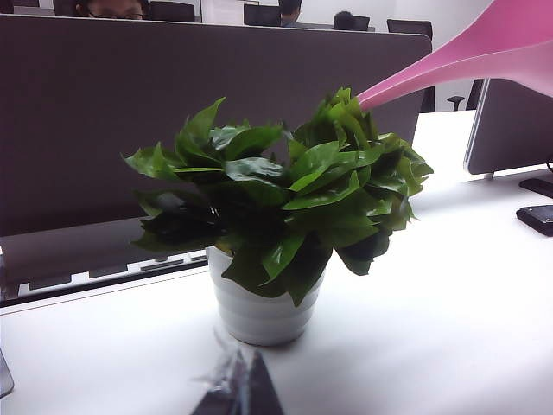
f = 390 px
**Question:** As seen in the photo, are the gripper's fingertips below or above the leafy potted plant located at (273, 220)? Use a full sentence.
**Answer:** The gripper's fingertips appear below the leafy potted plant located at (273, 220) in the photo.

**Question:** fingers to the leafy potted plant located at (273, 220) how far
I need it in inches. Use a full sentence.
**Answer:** The leafy potted plant located at (273, 220) sits 9.1 in from the gripper's fingertips.

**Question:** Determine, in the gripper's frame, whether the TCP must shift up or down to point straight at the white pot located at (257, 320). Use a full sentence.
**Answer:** To aim directly at the white pot located at (257, 320), the end effector must shift, in its own frame, down.

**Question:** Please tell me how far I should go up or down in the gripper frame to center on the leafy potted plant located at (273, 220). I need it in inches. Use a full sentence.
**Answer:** The TCP, moving up or down in the gripper frame to center on the leafy potted plant located at (273, 220), needs to go 3.4 in down.

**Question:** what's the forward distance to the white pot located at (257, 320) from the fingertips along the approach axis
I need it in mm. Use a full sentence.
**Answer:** The approach depth from the fingertips to the white pot located at (257, 320) is about 266 mm.

